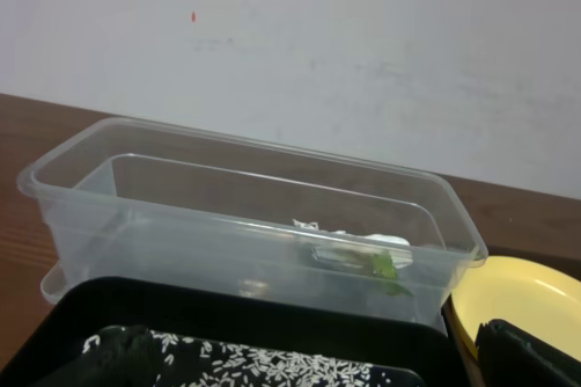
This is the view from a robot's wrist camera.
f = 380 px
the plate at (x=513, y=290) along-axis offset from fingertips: 23.8 cm
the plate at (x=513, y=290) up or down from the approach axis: down
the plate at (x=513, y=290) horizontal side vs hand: right
